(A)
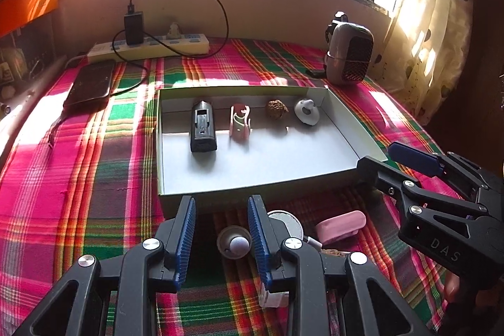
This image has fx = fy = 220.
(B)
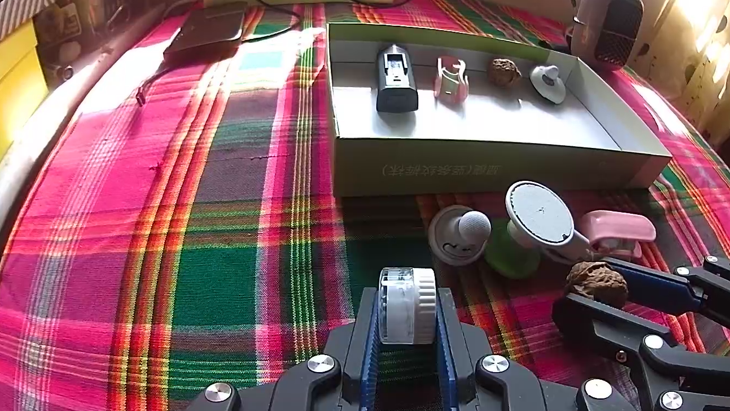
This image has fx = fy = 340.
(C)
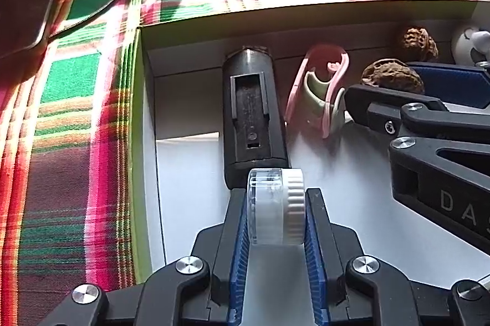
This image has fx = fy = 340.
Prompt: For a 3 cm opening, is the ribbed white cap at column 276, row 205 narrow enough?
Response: Yes.

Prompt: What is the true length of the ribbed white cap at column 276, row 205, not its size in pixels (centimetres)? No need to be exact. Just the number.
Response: 3

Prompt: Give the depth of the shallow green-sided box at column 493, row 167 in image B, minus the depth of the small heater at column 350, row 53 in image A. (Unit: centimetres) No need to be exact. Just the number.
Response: -17

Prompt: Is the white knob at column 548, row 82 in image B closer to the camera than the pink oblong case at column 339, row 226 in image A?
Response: No.

